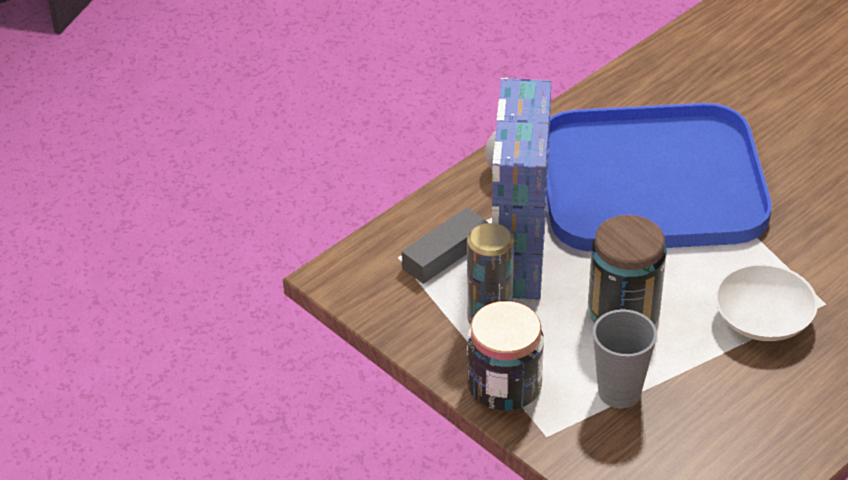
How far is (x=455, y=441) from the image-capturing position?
3.110m

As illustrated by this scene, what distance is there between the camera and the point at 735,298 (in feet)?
7.240

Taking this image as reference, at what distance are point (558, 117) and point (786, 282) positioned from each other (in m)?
0.397

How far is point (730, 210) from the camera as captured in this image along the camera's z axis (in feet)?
7.623

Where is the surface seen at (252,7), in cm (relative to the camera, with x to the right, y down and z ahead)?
(-36.5, -49.5, 397.7)

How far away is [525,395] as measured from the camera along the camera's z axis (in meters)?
2.082

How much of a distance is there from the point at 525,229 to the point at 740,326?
0.279 meters

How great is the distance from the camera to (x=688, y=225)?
2.305 m

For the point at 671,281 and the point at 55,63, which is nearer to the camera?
the point at 671,281

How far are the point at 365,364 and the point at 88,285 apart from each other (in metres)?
0.544

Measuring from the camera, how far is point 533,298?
2221mm

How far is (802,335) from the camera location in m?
2.174

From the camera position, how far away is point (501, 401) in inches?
81.91

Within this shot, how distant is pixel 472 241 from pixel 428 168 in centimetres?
150.5

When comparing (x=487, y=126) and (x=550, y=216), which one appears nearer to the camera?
(x=550, y=216)

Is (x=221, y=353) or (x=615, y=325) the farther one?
(x=221, y=353)

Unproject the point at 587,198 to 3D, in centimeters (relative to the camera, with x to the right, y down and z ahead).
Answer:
(20.5, -5.2, 234.3)
